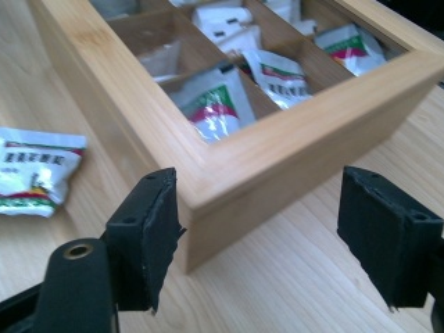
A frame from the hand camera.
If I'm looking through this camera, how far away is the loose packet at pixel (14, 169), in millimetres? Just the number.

206

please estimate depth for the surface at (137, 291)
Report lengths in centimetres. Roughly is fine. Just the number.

7

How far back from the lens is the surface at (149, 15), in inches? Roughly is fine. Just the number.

8

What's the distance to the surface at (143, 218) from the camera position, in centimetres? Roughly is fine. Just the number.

7

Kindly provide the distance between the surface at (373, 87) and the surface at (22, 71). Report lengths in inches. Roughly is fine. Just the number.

11

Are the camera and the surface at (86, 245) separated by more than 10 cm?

No.

